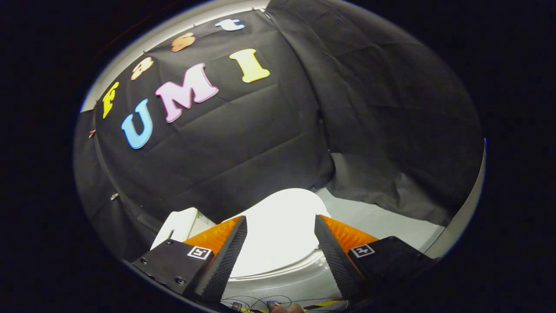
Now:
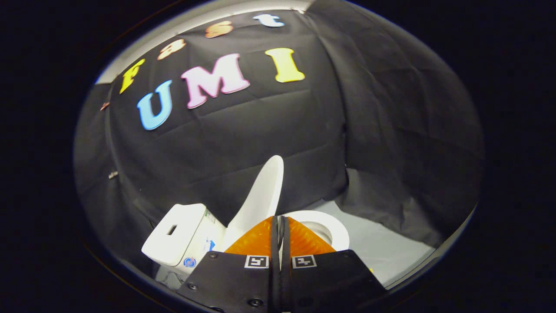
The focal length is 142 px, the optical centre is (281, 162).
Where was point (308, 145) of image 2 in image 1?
[286, 138]
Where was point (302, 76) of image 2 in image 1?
[267, 73]
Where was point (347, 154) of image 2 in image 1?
[328, 140]
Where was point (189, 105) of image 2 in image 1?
[168, 119]
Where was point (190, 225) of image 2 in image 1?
[185, 228]
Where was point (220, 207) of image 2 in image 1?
[216, 209]
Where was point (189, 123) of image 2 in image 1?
[171, 136]
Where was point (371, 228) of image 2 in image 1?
[367, 209]
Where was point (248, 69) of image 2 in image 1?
[215, 75]
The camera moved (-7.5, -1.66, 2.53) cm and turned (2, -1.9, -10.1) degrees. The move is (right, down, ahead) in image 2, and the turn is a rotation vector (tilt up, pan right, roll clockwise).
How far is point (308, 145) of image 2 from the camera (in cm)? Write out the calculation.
Match in image 1: (286, 138)
Lens distortion: small
With the camera's turn undone = (286, 138) rotated by (-2, 1.9, 10.1) degrees = (294, 145)
Shift in x = 294 − 308 = -14 px
Pixels from centre = 294 − 281 = 13 px
Depth = (focal length × move right − pixels from centre × move ahead) / shift = (142 × (-7.5) − 13 × 2.53) / (-14) = (-1065 − 32.89) / (-14) = -1097.89 / (-14) = 78.4 cm
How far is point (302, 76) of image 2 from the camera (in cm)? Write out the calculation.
Match in image 1: (267, 73)
Lens distortion: too large to triangulate
Depth ≈ 66.1 cm
